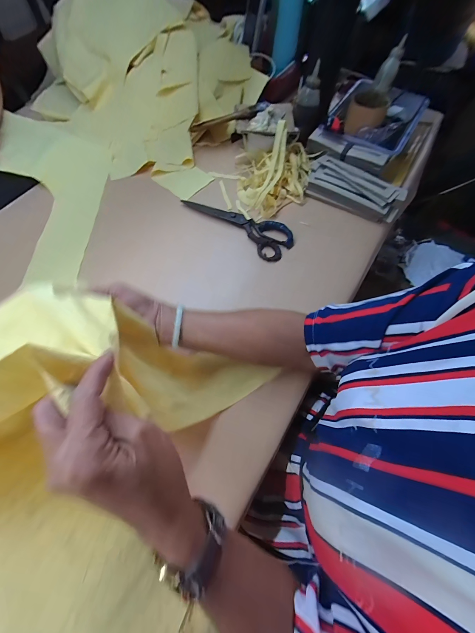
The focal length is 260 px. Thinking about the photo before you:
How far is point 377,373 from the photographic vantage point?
0.233 m

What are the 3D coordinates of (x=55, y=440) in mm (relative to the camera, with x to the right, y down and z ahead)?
(-104, 71, 147)

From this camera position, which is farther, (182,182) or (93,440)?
(182,182)

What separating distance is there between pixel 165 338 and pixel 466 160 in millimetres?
927

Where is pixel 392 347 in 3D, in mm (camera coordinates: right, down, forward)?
(144, 29, 241)

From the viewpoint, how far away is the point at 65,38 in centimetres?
55.4

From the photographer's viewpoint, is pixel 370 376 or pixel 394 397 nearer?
pixel 394 397

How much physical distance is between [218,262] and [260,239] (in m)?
0.091

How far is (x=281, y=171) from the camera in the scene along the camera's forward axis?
506mm

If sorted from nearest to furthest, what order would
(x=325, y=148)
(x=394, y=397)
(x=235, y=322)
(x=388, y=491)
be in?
(x=388, y=491) < (x=394, y=397) < (x=235, y=322) < (x=325, y=148)

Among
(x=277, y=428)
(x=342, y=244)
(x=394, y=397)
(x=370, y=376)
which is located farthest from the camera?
(x=342, y=244)

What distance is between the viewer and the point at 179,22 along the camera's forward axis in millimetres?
555

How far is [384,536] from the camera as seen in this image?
0.528ft

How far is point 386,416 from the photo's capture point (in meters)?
0.210

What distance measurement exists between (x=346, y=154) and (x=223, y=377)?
1.646 ft

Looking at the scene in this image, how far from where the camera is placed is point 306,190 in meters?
0.527

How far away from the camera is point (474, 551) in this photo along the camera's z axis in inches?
5.04

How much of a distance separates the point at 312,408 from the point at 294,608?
0.709 ft

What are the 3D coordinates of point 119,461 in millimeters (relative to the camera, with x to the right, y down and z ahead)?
(-66, 81, 145)

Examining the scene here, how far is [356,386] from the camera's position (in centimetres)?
24.8

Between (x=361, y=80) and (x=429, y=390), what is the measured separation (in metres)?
0.753

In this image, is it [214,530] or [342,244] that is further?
[342,244]

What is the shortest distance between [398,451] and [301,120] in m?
0.646
